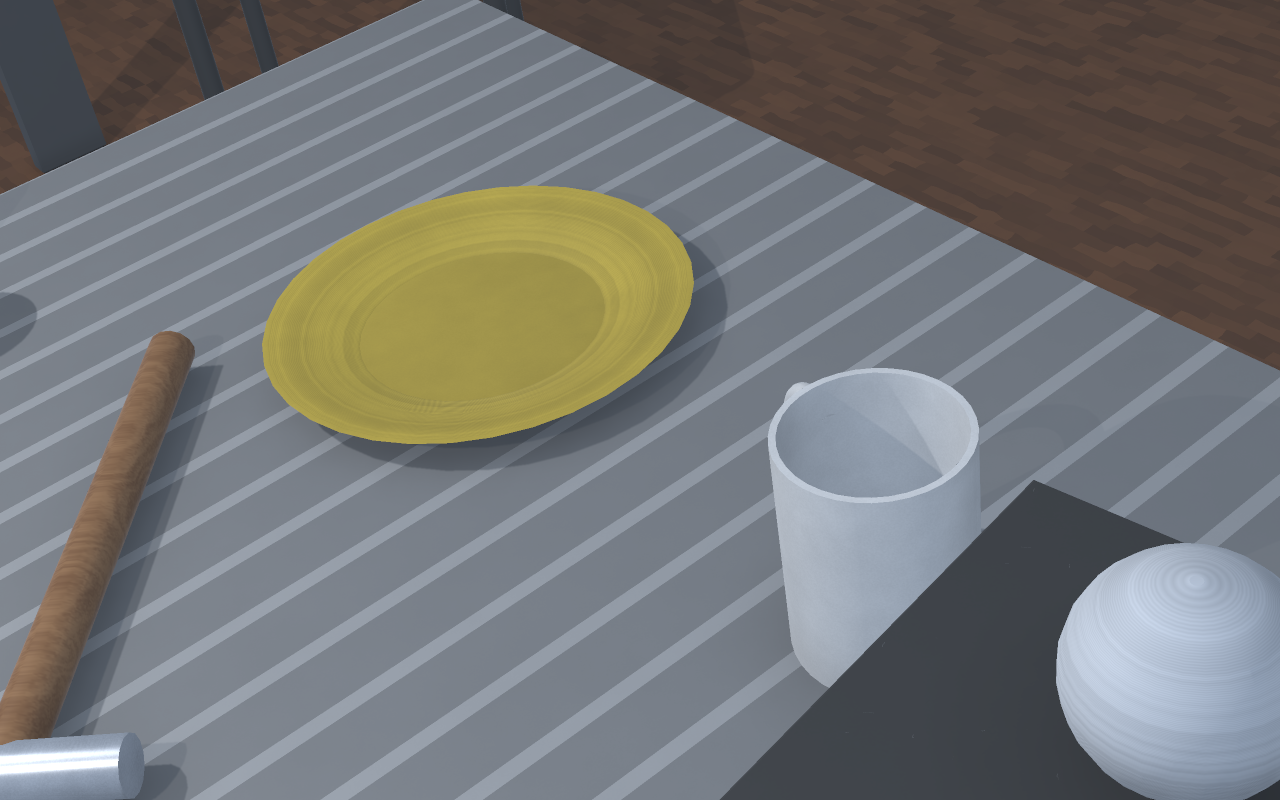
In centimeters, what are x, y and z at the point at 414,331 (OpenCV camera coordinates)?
(-12.2, -3.7, 94.9)

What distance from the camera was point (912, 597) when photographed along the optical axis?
671mm

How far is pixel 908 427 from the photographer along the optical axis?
712mm

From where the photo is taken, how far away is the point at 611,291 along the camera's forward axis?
950 millimetres

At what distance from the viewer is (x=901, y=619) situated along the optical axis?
0.446 meters

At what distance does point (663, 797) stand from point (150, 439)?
349mm

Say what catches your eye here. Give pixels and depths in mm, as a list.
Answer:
- mug [861,539]: 652 mm

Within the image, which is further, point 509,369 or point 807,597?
point 509,369

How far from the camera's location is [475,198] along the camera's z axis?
1025 millimetres

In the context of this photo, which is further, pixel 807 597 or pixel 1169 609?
pixel 807 597

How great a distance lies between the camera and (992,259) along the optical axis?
935mm

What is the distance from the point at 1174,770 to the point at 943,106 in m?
2.210

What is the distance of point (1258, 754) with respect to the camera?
1.177 ft

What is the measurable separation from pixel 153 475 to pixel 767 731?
363 mm

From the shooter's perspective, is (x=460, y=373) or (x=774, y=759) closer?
(x=774, y=759)

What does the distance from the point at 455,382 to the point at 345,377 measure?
0.194 ft

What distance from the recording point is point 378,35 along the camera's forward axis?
49.26 inches

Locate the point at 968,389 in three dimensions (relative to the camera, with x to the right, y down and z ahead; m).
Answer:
(0.160, -0.005, 0.853)
